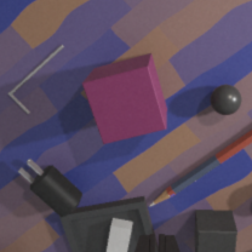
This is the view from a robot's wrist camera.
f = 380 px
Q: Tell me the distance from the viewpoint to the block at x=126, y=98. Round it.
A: Depth: 0.30m.
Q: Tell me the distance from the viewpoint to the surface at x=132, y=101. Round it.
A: Depth: 0.30m.
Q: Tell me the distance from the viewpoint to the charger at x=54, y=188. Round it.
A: Depth: 0.36m.
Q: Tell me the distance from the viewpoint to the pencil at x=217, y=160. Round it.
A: Depth: 0.35m.
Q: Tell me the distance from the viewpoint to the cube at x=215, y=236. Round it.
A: Depth: 0.35m.
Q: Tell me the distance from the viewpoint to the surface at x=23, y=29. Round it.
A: Depth: 0.34m.
